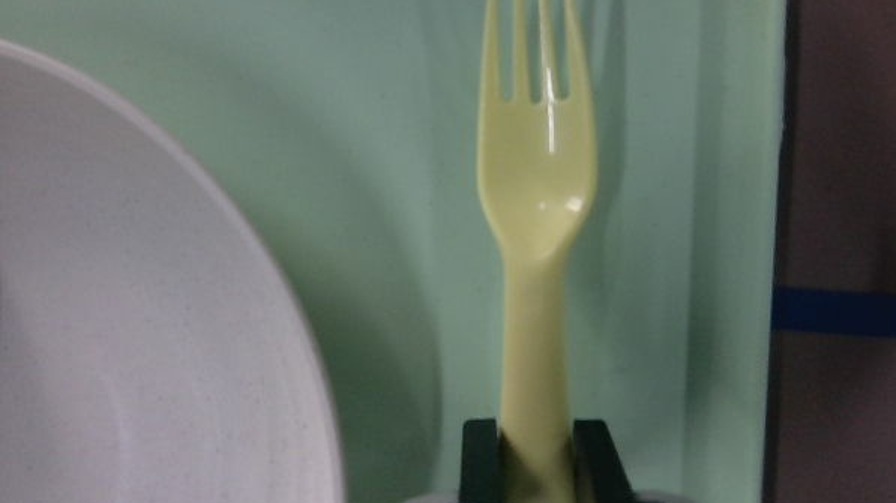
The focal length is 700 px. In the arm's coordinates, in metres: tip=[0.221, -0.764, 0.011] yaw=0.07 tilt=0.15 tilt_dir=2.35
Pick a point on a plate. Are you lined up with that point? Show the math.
Plate: pixel (168, 428)
Spot straight below the gripper: (535, 465)
Error right in the image ~ -0.090 m
Error up in the image ~ 0.007 m
Image right, in the arm's axes = (cos(yaw), sin(yaw)) = (cos(0.07), sin(0.07)) = (0.998, 0.070)
Image up, in the arm's axes = (-sin(yaw), cos(yaw)) = (-0.070, 0.998)
Move = error right * image right + error up * image up = -0.090 * (0.998, 0.070) + 0.007 * (-0.070, 0.998) = (-0.090, 0.001) m
New position = tip + move = (0.221, -0.764) + (-0.090, 0.001) = (0.131, -0.763) m
Distance to move = sqrt((-0.090)**2 + 0.001**2) = 0.090 m
Lined up (within 0.02 m)? 0.090 >= 0.02, so no
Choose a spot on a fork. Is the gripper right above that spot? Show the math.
Fork: pixel (535, 143)
Spot straight below the gripper: (535, 465)
Error right in the image ~ 0.002 m
Error up in the image ~ 0.073 m
Image right, in the arm's axes = (cos(yaw), sin(yaw)) = (cos(0.07), sin(0.07)) = (0.998, 0.070)
Image up, in the arm's axes = (-sin(yaw), cos(yaw)) = (-0.070, 0.998)
Move = error right * image right + error up * image up = 0.002 * (0.998, 0.070) + 0.073 * (-0.070, 0.998) = (-0.003, 0.073) m
New position = tip + move = (0.221, -0.764) + (-0.003, 0.073) = (0.218, -0.691) m
Distance to move = sqrt((-0.003)**2 + 0.073**2) = 0.073 m
Lined up (within 0.02 m)? 0.073 >= 0.02, so no
